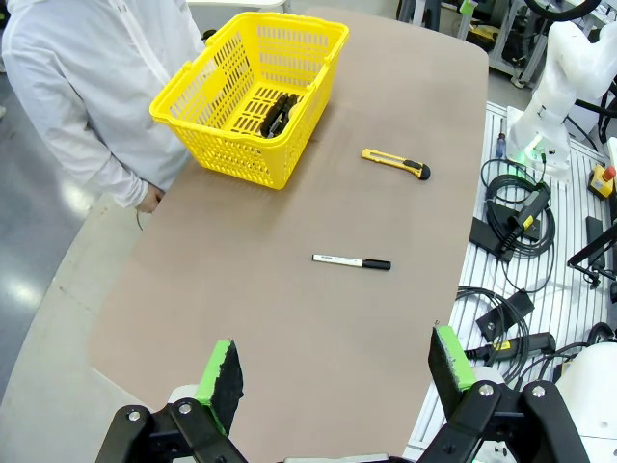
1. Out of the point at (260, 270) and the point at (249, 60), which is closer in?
point at (260, 270)
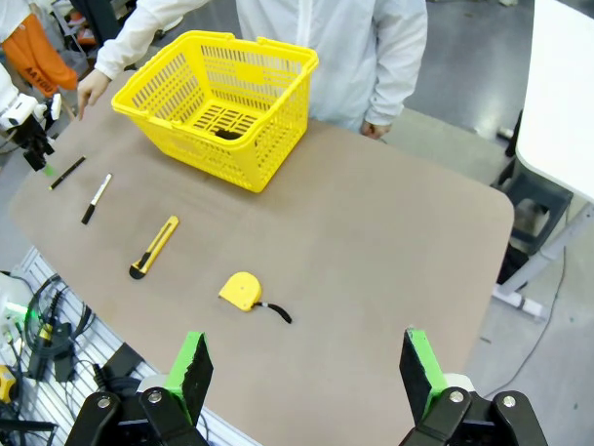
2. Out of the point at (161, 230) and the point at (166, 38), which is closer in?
point at (161, 230)
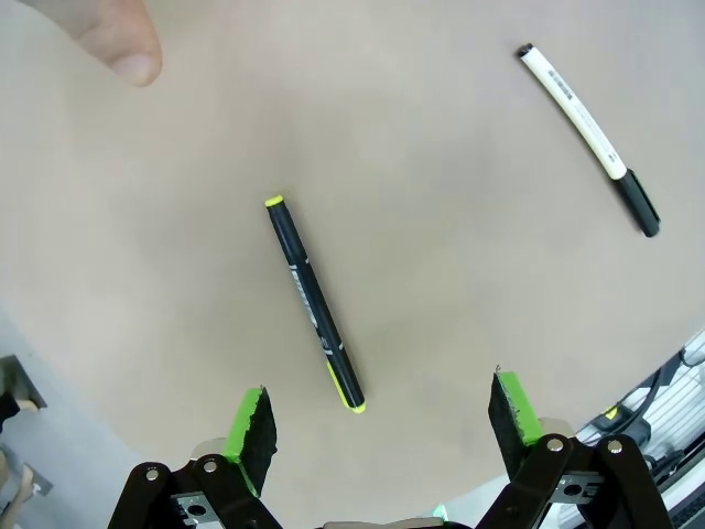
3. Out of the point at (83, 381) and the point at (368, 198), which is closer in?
point at (368, 198)
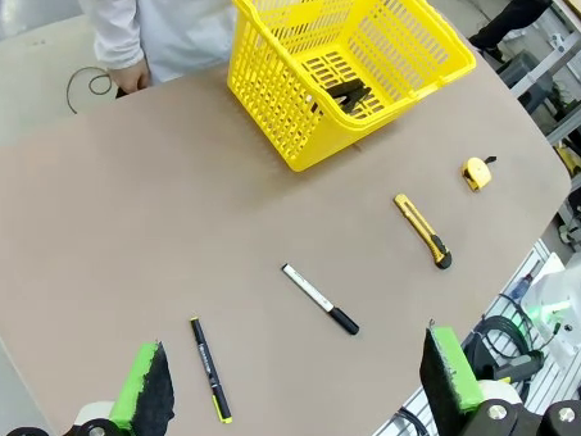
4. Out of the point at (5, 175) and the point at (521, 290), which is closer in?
point at (5, 175)
